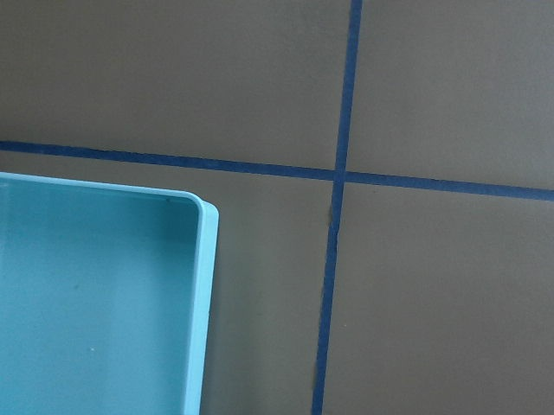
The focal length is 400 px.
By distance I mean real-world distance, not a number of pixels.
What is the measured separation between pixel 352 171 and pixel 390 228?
66 mm

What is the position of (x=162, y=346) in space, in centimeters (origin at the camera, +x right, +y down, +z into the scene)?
(-11.3, 13.7, 39.1)

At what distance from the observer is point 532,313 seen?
1.250 feet

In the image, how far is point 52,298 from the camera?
395mm

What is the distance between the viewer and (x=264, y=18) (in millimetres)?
387

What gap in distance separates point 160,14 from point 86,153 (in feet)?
0.509

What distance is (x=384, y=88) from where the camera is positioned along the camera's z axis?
1.259 ft

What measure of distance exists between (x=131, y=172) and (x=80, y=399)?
231 mm

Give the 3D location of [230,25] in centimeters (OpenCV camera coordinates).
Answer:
(-4.6, -17.6, 38.9)

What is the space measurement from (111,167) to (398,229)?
28.8cm

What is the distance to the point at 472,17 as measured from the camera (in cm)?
37.9

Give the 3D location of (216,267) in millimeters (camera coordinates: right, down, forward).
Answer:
(-60, 60, 393)

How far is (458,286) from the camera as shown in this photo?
383 millimetres

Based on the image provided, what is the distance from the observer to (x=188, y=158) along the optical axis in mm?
393

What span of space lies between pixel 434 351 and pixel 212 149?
291 millimetres

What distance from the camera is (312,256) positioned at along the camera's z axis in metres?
0.389

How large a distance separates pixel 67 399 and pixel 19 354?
66 mm

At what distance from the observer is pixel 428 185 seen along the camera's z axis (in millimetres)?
383
